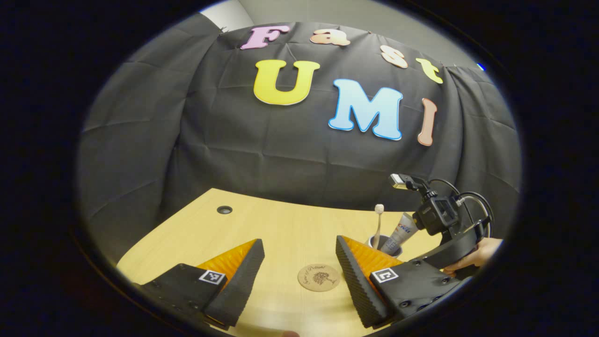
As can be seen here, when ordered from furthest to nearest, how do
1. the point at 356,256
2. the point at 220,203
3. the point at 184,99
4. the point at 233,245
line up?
the point at 184,99, the point at 220,203, the point at 233,245, the point at 356,256

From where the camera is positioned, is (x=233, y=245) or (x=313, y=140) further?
(x=313, y=140)

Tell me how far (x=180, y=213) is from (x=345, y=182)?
2.284ft

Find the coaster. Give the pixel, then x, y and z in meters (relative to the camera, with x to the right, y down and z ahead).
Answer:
(318, 277), at (0.043, 0.262, 0.247)

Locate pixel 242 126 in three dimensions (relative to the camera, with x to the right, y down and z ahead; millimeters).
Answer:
(-273, -246, 646)

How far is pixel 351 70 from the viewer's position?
1.853 feet

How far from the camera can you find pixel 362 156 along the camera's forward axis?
65.7cm

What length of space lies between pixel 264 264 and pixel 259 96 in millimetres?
749

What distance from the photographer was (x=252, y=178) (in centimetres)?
69.5

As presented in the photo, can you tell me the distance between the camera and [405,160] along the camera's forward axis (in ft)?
2.068

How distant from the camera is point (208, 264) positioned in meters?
0.075

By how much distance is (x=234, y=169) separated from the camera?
2.249 ft

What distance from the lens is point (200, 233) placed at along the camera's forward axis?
0.308m

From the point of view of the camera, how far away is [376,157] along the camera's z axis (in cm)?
65.0

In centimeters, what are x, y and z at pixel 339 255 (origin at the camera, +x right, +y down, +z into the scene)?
(3.9, 9.0, 11.8)

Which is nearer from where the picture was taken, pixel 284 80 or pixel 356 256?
pixel 356 256

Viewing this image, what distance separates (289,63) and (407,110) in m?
0.667

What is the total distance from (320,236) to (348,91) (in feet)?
2.324

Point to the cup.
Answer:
(381, 239)
